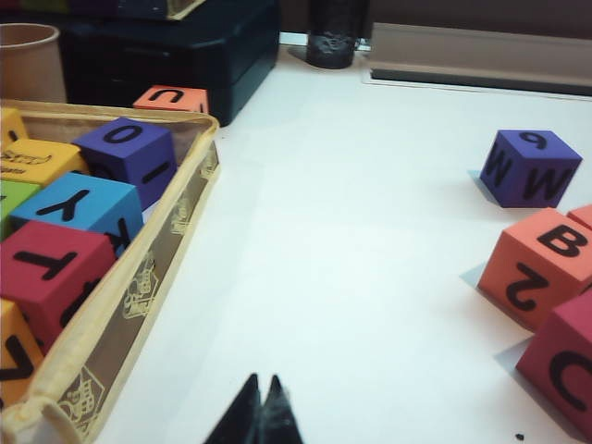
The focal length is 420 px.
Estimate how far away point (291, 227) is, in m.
0.330
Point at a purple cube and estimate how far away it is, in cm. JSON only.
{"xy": [529, 170], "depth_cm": 34.2}
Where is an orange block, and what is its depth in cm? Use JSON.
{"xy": [539, 265], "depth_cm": 24.3}
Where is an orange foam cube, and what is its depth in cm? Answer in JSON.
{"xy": [574, 215], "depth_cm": 27.6}
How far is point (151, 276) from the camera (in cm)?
25.6
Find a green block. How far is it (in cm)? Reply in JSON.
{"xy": [15, 193], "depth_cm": 26.2}
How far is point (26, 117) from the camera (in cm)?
36.4
